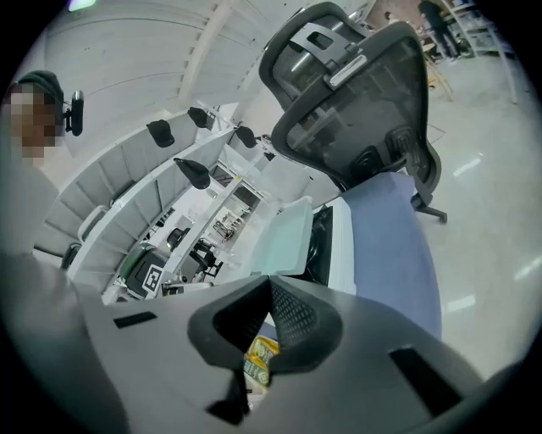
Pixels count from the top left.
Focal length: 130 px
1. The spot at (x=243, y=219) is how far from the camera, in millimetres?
Somewhere near 3771 millimetres.
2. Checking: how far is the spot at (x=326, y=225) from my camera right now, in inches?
Approximately 11.7 inches.
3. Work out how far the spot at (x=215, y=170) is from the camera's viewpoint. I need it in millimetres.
It's roughly 3616 millimetres from the lens.
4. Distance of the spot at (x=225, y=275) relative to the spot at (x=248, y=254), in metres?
Somewhere around 0.269 metres.
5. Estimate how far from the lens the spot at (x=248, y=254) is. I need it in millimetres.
About 856 millimetres from the camera.
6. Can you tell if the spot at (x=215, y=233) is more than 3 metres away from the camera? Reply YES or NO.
YES
